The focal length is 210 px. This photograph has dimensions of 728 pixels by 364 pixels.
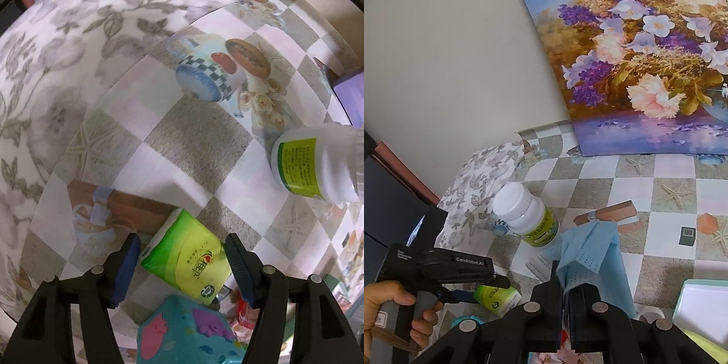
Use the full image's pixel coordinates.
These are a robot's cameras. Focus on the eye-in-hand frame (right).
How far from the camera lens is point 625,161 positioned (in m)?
0.336

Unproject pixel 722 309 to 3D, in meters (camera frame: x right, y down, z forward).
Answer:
(0.185, 0.126, 0.123)

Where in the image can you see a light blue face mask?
[592, 254]

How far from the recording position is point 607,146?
0.356 meters

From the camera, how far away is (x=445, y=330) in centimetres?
28.2

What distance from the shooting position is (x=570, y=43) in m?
0.277

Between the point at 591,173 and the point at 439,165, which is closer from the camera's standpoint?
the point at 591,173

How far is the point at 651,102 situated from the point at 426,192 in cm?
158.0

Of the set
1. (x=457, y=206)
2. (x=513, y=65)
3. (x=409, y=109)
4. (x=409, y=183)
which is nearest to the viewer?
(x=513, y=65)

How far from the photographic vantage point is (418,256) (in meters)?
0.185

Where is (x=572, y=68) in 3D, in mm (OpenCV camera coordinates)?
(40, -190, 303)

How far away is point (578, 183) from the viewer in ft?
1.180

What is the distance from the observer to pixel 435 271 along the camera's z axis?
0.188 metres

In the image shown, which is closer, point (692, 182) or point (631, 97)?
point (692, 182)

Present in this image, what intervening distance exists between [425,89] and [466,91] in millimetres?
203

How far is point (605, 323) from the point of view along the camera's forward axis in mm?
62

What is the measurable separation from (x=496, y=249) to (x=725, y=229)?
14.43 inches

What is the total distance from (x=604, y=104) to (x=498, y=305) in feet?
1.138

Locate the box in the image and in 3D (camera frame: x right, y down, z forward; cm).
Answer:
[723,298], at (18.8, 11.5, 13.0)
